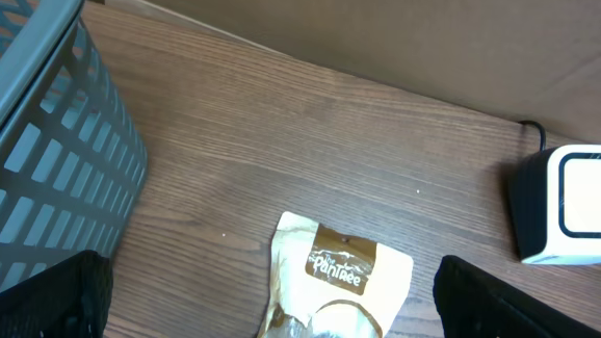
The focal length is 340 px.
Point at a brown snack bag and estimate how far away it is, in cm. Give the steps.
Pixel: (341, 276)
Opposite edges: (270, 274), (407, 294)
Size in the image = √((407 - 270)² + (294 - 274)²) = 138 px
Physical size ≈ 14.9 cm
Depth = focal length × physical size / size in the image = 340 × 14.9 / 138 = 36.7 cm
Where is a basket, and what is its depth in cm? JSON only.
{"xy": [41, 150], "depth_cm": 18.7}
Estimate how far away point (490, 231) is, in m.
0.40
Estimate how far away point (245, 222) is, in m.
0.40
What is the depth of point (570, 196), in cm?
33.3
